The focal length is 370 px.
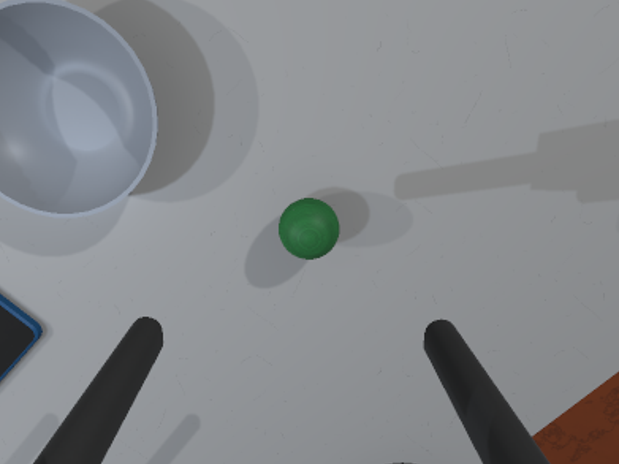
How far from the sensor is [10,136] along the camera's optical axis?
24.4 cm

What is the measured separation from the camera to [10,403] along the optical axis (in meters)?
0.34

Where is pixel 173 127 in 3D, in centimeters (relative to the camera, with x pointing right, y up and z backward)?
(-9.9, 7.7, -25.8)

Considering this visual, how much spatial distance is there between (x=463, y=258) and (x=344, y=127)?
0.448ft

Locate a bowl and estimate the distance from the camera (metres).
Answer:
[49,106], 0.248 metres

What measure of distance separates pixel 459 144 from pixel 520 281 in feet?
0.39

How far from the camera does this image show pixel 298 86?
0.820ft

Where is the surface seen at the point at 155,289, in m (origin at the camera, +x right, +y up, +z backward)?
(-0.124, -0.043, -0.303)

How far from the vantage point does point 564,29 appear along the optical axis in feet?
0.79

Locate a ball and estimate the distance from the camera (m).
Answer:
(309, 228), 0.242 m

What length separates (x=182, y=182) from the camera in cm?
27.3

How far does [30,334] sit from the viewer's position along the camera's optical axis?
0.31 metres

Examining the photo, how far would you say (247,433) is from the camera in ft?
1.16

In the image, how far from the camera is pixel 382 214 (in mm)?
284
